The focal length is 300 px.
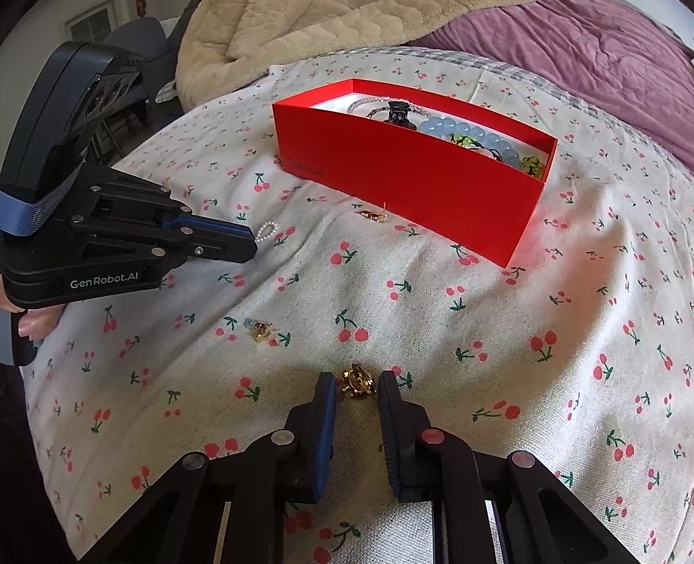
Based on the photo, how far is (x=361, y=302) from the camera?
0.451 feet

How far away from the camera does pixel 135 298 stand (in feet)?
0.481

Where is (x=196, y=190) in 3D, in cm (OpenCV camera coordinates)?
(-12.0, -7.4, 20.7)

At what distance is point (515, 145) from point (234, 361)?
21.2cm

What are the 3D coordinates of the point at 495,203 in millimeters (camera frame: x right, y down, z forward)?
(71, -39, 127)

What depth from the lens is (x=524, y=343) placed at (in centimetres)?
11.0

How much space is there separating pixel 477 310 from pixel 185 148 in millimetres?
357

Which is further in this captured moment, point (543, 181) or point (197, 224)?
point (197, 224)

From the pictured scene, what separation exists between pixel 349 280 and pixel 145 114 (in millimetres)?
3088

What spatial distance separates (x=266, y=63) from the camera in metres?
0.472

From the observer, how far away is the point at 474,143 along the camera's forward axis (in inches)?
6.41

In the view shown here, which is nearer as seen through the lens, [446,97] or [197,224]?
[197,224]

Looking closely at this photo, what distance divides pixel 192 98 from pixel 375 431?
798 mm

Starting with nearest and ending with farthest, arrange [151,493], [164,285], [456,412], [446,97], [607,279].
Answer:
1. [151,493]
2. [456,412]
3. [607,279]
4. [164,285]
5. [446,97]

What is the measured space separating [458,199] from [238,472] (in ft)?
0.486

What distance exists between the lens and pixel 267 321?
136 millimetres

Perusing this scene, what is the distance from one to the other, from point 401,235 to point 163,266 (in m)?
0.123

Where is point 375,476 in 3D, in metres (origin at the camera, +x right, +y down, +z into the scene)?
(0.009, 0.064, 0.082)

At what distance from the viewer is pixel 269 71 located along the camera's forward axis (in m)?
0.471

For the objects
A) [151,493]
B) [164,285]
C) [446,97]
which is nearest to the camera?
[151,493]

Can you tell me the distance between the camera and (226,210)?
19.1cm

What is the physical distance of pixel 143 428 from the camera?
98 mm
